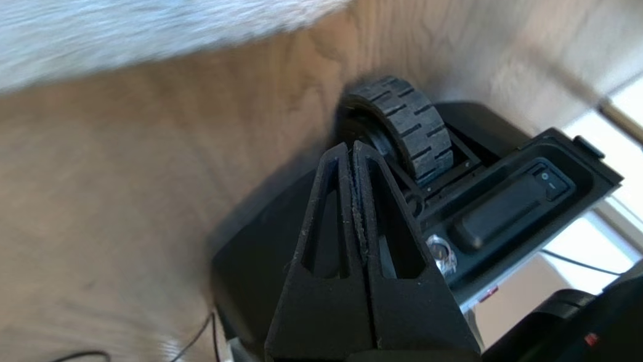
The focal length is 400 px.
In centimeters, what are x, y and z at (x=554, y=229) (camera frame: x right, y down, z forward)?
(20.6, 4.3, 35.6)

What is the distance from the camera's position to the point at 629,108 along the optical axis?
4.370 feet

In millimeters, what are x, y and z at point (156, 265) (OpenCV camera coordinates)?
(-204, 104, 492)

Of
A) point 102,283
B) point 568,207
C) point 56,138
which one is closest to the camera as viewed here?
point 56,138

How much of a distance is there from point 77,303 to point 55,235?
14.1 centimetres

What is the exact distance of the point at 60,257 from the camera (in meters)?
0.387

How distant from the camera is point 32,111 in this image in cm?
25.9

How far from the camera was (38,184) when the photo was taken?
1.013 feet

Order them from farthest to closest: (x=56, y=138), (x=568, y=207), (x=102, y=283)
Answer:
1. (x=102, y=283)
2. (x=568, y=207)
3. (x=56, y=138)

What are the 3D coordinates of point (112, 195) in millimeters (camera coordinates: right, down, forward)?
(-192, 14, 365)

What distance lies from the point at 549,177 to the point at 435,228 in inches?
4.80

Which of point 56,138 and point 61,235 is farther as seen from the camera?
point 61,235

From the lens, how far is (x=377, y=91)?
40.2 cm

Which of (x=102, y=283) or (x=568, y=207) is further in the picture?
(x=102, y=283)

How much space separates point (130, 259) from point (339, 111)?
11.47 inches

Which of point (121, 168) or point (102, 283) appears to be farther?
point (102, 283)

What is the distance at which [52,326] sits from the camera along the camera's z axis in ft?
1.530

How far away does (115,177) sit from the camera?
0.349m

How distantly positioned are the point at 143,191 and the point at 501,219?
33.1 cm

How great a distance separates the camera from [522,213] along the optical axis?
359 mm

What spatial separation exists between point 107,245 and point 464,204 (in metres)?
0.358

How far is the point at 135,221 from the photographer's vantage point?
1.346 ft

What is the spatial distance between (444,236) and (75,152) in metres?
0.312
